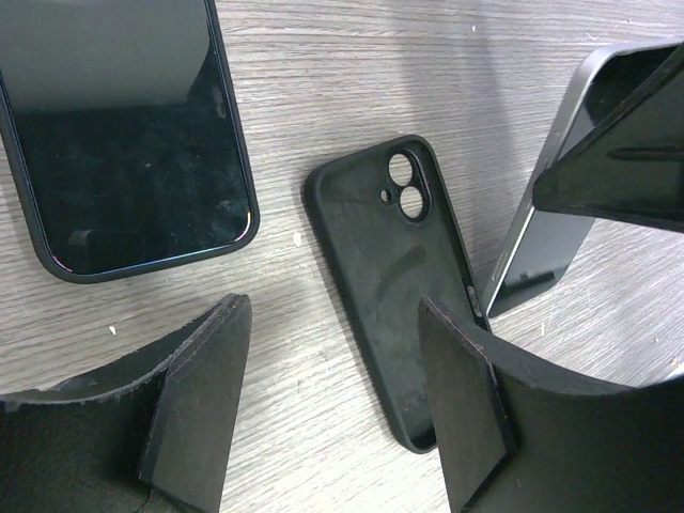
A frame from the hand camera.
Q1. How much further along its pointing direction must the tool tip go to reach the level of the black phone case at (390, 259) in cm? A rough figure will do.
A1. Approximately 5 centimetres.

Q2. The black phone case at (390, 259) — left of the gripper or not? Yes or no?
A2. No.

